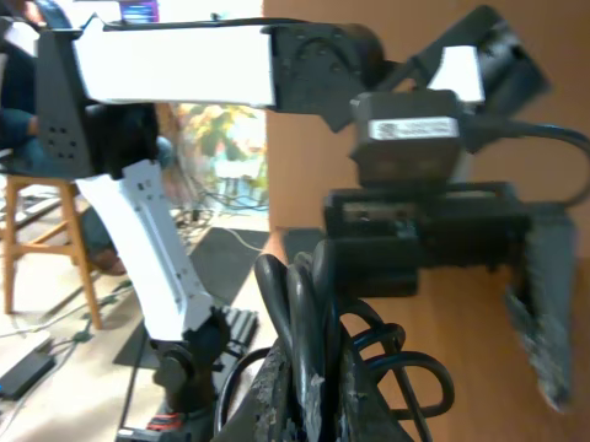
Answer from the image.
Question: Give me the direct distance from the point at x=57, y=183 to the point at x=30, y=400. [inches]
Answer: about 33.0 in

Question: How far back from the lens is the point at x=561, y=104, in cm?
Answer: about 77.5 cm

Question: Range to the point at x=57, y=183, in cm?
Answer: about 164.8 cm

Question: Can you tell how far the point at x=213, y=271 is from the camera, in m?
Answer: about 2.260 m

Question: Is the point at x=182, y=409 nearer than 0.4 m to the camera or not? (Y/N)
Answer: N

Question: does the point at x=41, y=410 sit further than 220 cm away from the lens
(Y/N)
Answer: N

